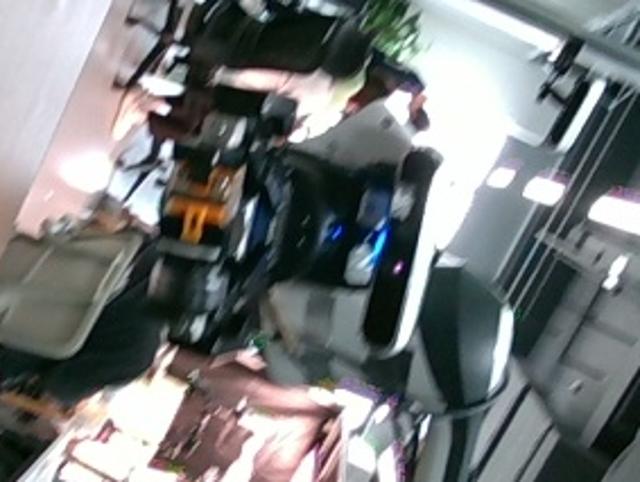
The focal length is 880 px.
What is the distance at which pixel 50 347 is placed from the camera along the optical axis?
216.3cm

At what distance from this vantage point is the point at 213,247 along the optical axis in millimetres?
433

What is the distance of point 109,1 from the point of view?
4.884 feet

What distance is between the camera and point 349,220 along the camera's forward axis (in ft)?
1.570

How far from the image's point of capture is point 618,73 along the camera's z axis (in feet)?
4.619

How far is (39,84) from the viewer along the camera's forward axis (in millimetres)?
1336

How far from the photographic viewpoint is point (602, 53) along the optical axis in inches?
55.13

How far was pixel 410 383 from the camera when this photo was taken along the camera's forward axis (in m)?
0.585

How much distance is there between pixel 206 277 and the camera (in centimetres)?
43.3
